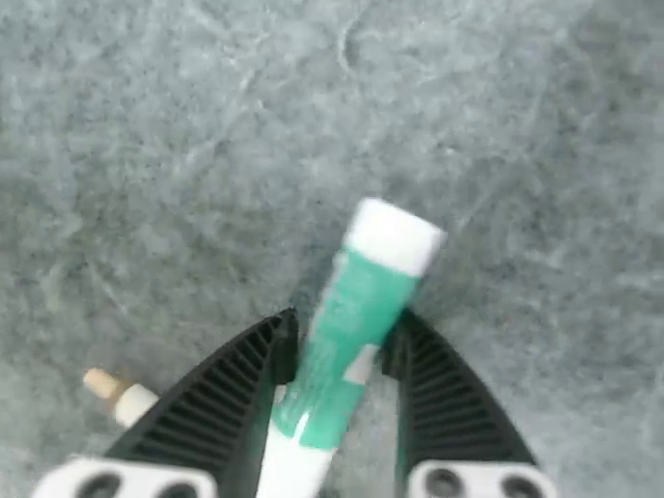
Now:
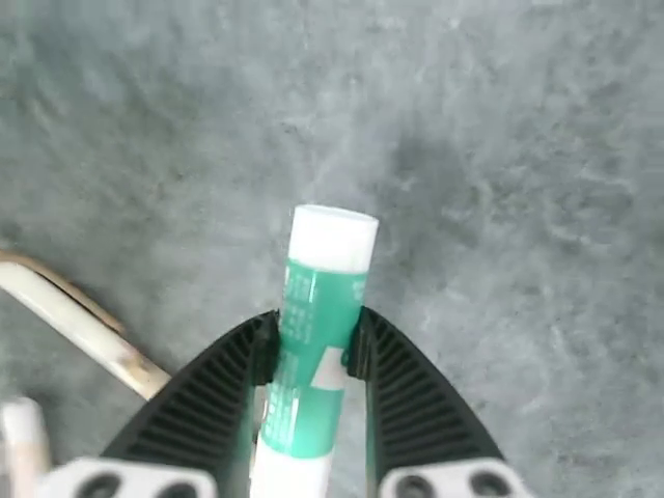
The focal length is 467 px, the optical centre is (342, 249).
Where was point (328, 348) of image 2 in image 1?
moved
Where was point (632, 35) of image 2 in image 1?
out of view
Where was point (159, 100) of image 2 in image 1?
[227, 238]
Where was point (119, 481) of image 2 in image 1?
on the gripper
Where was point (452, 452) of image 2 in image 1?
on the gripper
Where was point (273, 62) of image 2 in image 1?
[342, 158]
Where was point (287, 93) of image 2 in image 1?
[368, 188]
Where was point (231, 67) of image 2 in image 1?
[297, 179]
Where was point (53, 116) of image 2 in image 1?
[123, 287]
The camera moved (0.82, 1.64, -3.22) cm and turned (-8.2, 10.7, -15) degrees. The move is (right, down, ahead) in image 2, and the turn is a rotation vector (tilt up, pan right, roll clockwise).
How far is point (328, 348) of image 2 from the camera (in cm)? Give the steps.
In image 1: it moved, so can't triangulate
Depth ≈ 12.0 cm
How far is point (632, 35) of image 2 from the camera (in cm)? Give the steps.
In image 1: out of view, so can't triangulate
Depth ≈ 14.5 cm
